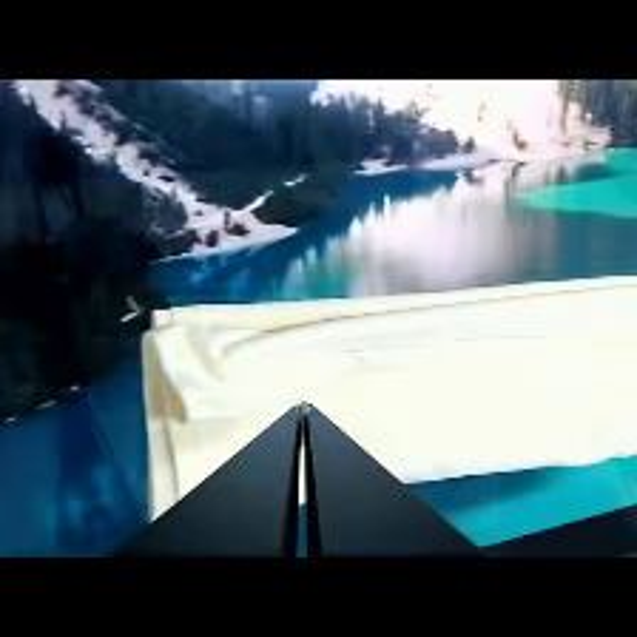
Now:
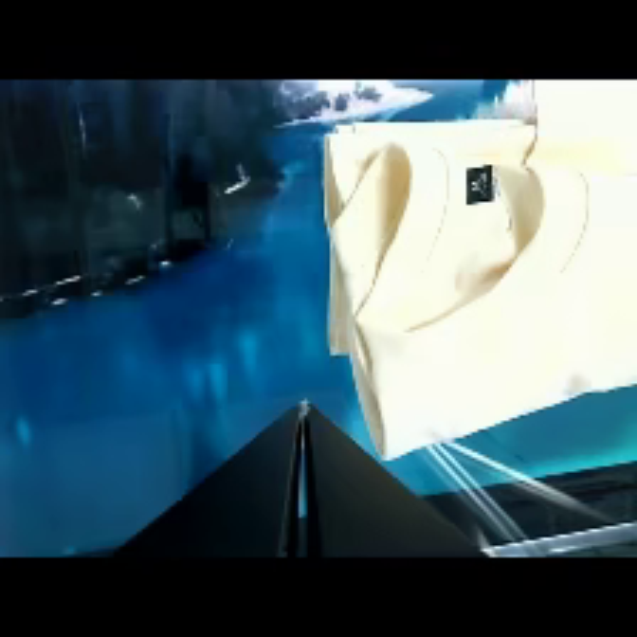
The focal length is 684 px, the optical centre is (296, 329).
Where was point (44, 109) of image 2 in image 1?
out of view
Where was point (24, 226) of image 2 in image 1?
out of view
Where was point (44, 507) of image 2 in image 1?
out of view
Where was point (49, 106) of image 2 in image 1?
out of view
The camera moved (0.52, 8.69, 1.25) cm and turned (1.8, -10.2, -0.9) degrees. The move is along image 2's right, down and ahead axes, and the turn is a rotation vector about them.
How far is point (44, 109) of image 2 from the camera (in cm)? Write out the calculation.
Same point in image 1: out of view, so can't triangulate
Estimated depth ≈ 31.9 cm
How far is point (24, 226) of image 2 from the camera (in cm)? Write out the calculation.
Same point in image 1: out of view, so can't triangulate
Estimated depth ≈ 33.1 cm
